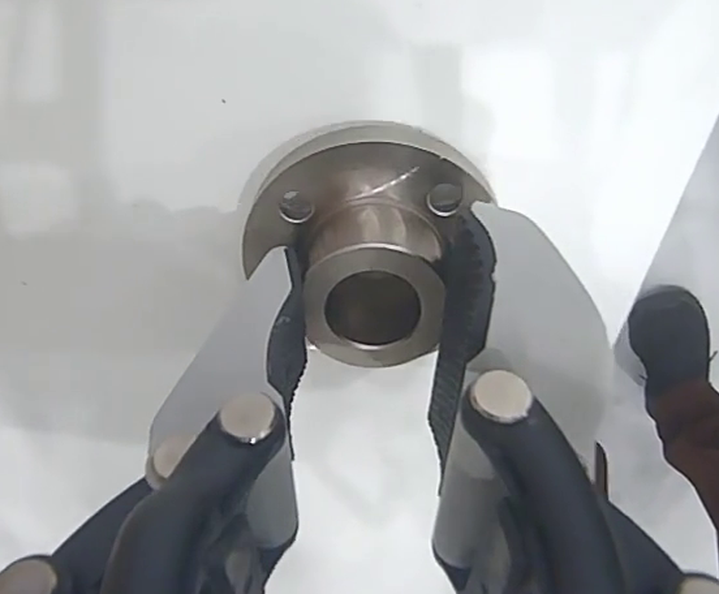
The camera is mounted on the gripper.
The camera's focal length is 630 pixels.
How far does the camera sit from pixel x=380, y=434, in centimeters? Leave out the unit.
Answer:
17.8
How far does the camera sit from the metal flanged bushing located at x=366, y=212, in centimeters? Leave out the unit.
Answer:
11.9
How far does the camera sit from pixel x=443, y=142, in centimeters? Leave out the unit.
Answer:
12.4
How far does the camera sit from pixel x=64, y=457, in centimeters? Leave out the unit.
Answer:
19.3
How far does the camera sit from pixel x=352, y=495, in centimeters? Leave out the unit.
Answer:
19.5
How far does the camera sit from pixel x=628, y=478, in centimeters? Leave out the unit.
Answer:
112.5
